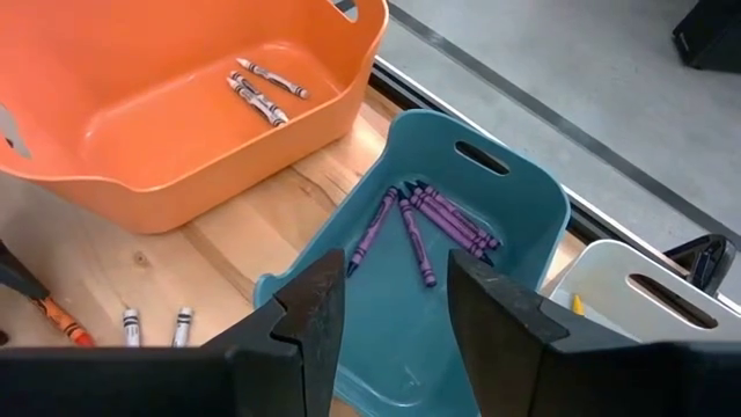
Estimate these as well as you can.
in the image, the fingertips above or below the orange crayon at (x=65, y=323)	above
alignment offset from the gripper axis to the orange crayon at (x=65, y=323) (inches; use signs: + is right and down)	[-9.1, 4.7]
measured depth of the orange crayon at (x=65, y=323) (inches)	10.6
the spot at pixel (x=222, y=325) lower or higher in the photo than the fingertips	lower
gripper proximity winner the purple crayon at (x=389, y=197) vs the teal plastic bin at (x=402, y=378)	teal plastic bin
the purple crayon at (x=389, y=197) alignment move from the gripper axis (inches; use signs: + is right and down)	[0.3, 2.1]
